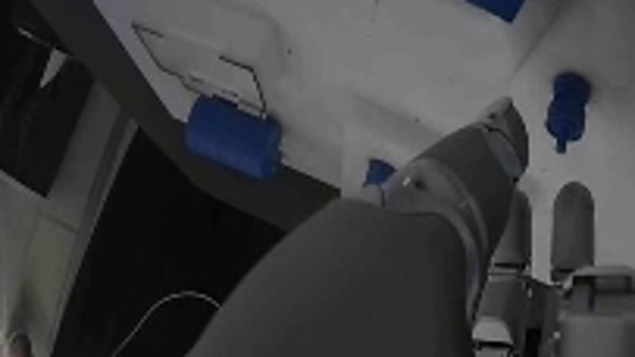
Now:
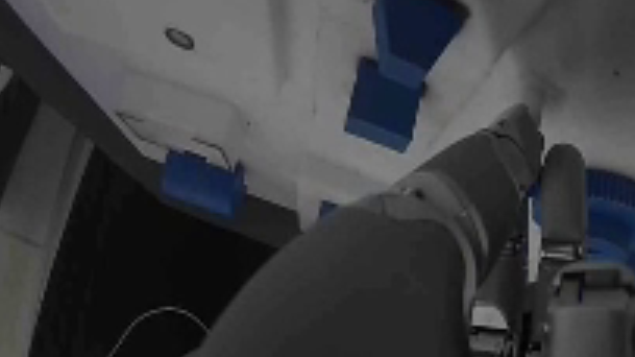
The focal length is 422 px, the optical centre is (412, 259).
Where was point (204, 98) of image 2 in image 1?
[238, 11]
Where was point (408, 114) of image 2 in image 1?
out of view
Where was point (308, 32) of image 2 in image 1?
out of view
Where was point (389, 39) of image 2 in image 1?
out of view
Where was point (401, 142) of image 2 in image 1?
out of view
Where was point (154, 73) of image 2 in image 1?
out of view
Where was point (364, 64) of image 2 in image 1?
out of view
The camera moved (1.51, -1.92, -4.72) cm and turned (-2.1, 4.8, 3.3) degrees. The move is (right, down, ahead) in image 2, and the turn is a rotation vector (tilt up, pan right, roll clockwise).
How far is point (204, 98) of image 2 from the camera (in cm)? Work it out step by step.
Match in image 1: (238, 11)
Lens distortion: too large to triangulate
Depth: about 19.7 cm
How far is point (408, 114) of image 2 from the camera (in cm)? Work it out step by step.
Match in image 1: out of view, so can't triangulate
Depth: about 12.4 cm
